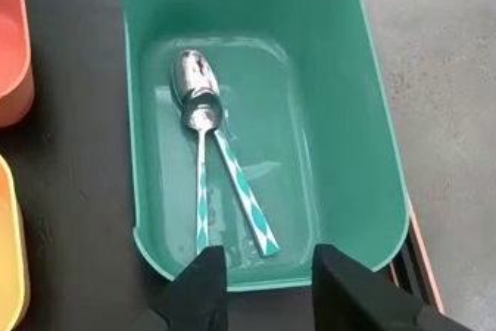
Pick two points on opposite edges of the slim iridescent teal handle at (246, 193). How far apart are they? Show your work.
True size: about 12.3 cm
Endpoints: (220, 130), (272, 255)
Size in the image = sqrt((272 - 220)^2 + (255 - 130)^2) = 135 px
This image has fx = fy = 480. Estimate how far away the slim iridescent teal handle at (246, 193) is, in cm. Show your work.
Depth = focal length * true size / size in the image = 480 * 12.3 / 135 = 43.7 cm
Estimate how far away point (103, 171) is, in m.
0.43
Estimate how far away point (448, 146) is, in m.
1.45
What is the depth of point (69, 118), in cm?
43.7
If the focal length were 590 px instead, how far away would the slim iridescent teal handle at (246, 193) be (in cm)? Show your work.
Depth = focal length * true size / size in the image = 590 * 12.3 / 135 = 53.8 cm
